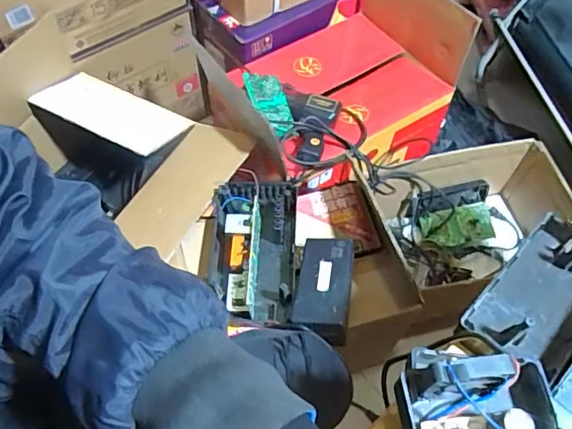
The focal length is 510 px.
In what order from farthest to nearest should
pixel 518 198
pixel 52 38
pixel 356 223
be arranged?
pixel 518 198 → pixel 52 38 → pixel 356 223

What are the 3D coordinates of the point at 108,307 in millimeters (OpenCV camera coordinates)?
(-96, 51, 269)

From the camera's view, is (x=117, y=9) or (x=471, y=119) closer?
(x=117, y=9)

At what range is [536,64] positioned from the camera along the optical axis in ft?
3.735

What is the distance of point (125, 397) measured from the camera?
0.250 meters

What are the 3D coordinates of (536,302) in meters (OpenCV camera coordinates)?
(0.218, 0.078, 0.455)

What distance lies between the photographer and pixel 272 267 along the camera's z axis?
77.4 cm

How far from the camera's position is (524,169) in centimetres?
108.7

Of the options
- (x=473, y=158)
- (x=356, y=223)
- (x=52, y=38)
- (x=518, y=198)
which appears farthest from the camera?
(x=518, y=198)

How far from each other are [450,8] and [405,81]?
0.146 meters

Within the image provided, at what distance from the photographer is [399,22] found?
1042 millimetres

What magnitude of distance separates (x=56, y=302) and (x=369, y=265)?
0.589 meters

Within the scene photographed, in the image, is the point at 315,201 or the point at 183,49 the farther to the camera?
the point at 183,49

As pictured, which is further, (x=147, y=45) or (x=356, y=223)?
(x=147, y=45)

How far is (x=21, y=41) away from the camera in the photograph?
0.893 meters

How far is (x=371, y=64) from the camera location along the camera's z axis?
41.19 inches

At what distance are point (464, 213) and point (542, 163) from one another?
174 mm

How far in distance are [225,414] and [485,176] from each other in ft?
3.133

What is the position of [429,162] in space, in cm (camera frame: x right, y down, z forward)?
(28.3, -10.1, 103.2)

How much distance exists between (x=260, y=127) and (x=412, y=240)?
41.9 cm

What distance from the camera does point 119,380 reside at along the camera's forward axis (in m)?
0.249

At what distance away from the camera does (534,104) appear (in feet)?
4.169

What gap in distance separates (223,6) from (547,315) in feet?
2.765
